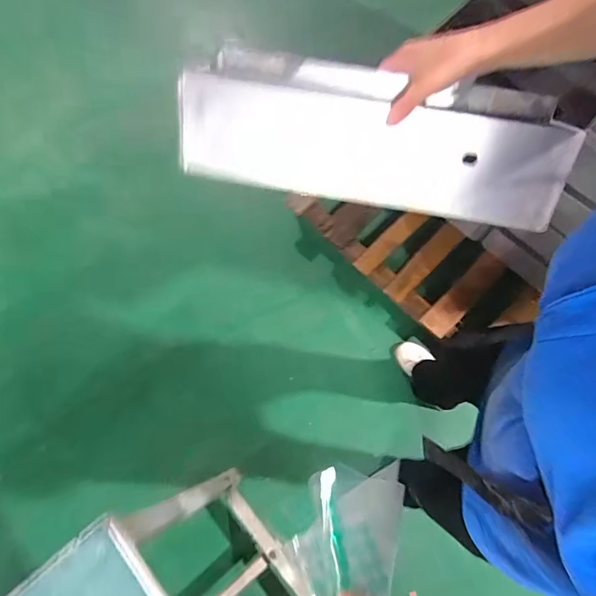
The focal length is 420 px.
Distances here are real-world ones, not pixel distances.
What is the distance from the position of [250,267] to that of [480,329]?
2.469 feet

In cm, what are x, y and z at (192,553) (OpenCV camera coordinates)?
(-29.3, 71.0, 115.7)

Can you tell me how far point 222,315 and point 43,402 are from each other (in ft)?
2.100

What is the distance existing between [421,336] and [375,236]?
341 millimetres

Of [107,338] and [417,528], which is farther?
[107,338]

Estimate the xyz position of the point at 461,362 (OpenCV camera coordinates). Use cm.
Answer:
(47.5, 18.8, 120.3)

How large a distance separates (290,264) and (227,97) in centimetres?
95.3

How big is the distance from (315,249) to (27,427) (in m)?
1.095

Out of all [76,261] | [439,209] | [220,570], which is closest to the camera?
[439,209]

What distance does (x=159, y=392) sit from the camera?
1.304 meters

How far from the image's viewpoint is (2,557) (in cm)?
123.2

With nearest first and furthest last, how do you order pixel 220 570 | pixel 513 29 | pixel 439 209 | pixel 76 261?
1. pixel 513 29
2. pixel 439 209
3. pixel 220 570
4. pixel 76 261

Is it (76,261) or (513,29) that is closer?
(513,29)

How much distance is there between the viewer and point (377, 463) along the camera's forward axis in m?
1.196

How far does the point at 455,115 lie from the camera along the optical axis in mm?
445

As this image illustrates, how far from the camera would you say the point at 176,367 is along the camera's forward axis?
1307mm

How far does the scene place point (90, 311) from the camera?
4.471ft

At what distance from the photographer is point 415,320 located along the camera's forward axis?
1290mm

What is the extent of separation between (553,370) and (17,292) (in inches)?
58.77

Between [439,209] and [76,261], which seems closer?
[439,209]

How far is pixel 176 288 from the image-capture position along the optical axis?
1.398 metres

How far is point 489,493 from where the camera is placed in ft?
1.473

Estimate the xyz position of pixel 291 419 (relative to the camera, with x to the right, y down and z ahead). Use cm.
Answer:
(-2.1, 36.0, 123.3)
